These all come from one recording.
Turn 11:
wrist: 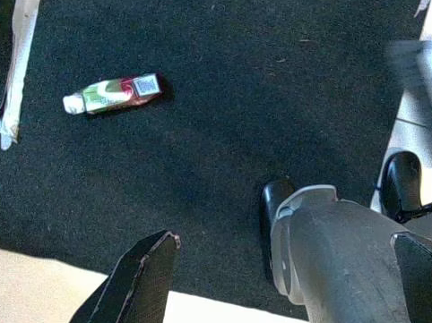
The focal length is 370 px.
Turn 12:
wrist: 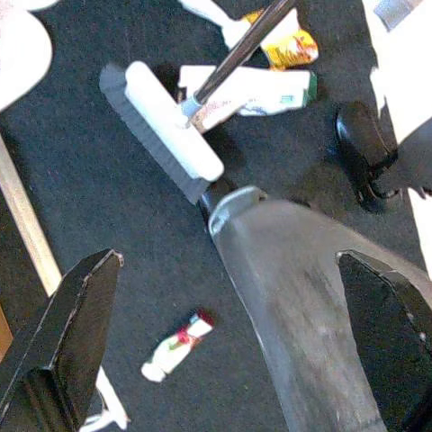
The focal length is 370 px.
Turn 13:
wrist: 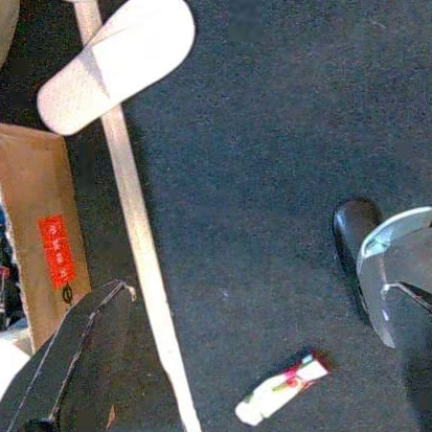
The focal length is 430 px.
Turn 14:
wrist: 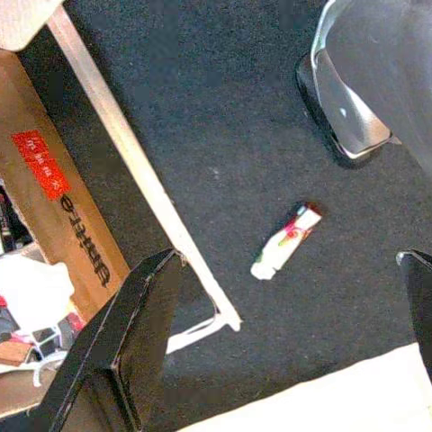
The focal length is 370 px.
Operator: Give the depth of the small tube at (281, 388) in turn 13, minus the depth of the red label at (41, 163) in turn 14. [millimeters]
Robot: 135
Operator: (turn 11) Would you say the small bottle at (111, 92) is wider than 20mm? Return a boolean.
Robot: true
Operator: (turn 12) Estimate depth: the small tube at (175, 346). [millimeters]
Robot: 637
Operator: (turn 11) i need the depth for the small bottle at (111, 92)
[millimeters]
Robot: 583
